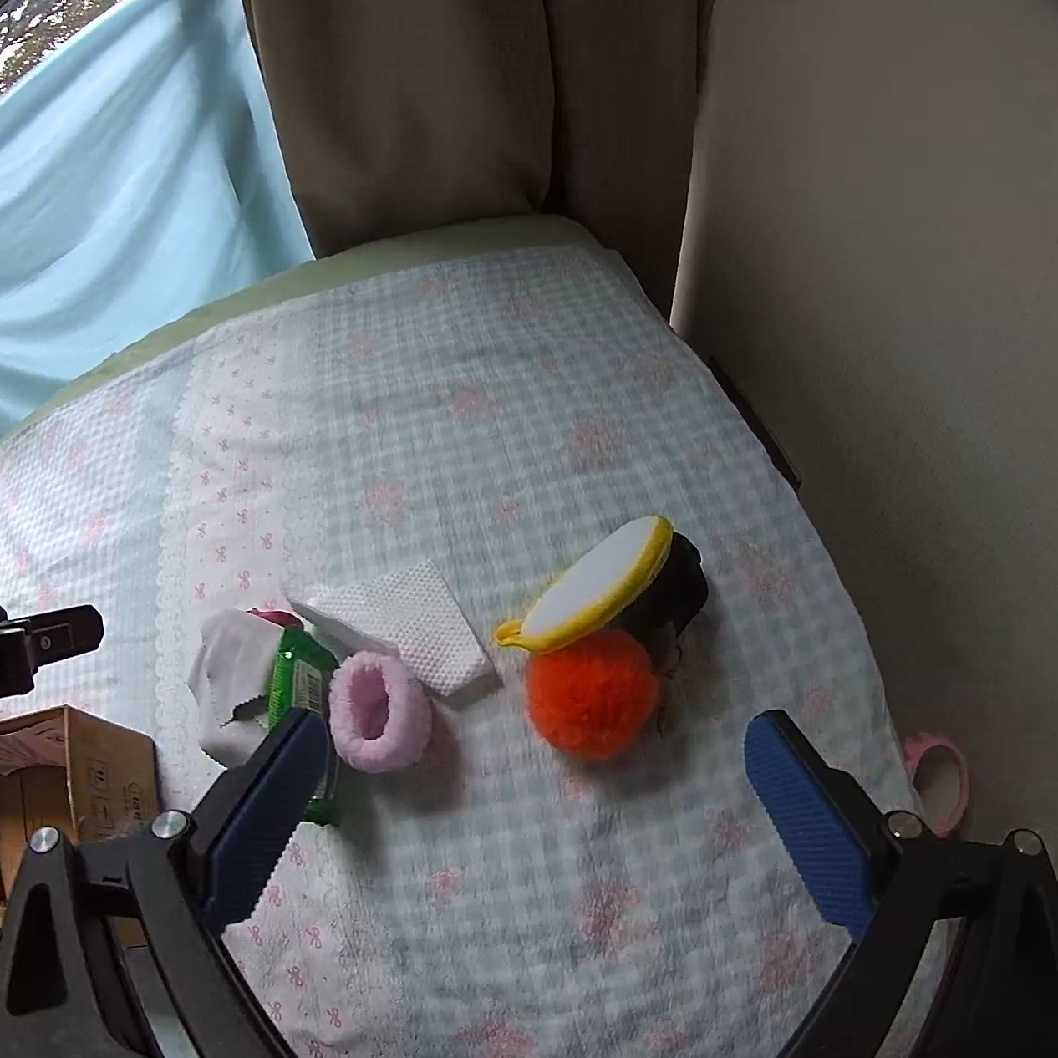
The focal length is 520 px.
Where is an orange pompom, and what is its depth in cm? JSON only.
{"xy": [594, 692], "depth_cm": 25.5}
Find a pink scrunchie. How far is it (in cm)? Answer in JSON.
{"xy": [375, 699], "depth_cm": 28.8}
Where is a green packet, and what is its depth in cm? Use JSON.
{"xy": [302, 673], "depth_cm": 27.3}
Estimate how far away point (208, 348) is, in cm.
51.0
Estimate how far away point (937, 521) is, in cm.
36.9
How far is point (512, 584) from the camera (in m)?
0.35
